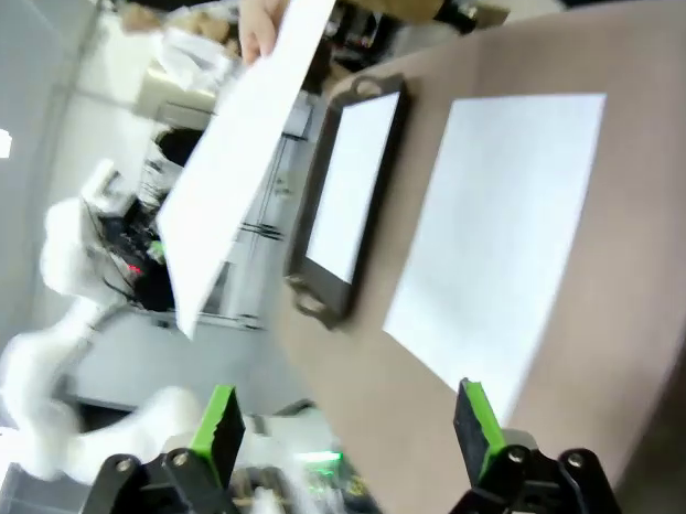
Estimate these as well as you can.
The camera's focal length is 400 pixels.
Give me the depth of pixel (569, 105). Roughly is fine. It's 29 centimeters away.
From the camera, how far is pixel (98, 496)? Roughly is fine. I'd estimate 7 centimeters.
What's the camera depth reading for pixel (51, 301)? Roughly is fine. About 379 centimeters.
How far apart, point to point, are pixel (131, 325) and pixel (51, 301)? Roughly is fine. The distance is about 114 centimeters.
